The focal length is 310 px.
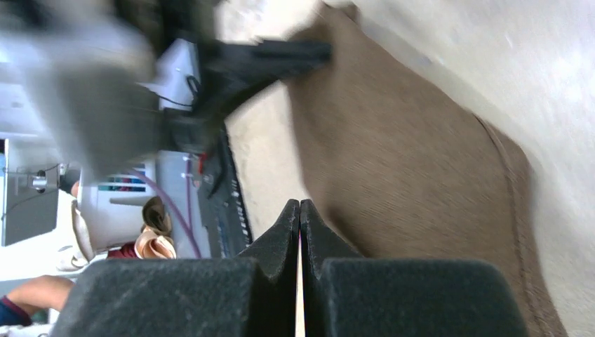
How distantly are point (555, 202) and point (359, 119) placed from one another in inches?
3.98

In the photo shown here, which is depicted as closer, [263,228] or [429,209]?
[429,209]

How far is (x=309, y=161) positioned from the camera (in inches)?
8.46

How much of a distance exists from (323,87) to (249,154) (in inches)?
6.60

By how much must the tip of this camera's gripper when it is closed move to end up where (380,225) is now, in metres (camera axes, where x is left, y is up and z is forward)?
(-0.043, -0.013, 0.015)

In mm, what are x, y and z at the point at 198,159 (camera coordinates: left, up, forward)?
(166, 22, 484)

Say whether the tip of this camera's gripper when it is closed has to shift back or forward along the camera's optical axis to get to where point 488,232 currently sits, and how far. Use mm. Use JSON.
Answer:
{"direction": "back", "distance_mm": 23}

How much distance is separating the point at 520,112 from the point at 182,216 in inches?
21.65

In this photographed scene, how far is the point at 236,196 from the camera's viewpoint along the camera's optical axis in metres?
0.366

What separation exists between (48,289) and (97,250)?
0.186 metres

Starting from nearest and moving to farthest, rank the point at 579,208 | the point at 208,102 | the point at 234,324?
the point at 234,324 → the point at 579,208 → the point at 208,102

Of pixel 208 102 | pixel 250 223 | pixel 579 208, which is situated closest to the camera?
pixel 579 208

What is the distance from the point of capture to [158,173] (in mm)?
778

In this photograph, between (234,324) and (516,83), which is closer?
(234,324)

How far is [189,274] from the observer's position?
33 mm

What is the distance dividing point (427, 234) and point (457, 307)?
0.404 feet

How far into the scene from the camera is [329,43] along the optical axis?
0.673 feet

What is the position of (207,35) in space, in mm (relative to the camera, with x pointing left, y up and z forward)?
(56, 81, 177)

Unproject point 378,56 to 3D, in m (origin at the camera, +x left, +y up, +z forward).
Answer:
(-0.044, 0.069, 0.178)

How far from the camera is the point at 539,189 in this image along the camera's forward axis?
11.8 cm

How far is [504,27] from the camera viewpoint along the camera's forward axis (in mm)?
132

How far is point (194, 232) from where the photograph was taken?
0.492 metres

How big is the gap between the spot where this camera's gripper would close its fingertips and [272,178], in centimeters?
15.5

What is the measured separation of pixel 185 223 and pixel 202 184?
0.113 metres

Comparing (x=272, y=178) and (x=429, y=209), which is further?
(x=272, y=178)

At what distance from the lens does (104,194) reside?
2.212 ft

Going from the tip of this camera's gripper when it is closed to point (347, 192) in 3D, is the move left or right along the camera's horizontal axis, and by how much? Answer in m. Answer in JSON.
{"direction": "right", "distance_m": 0.028}
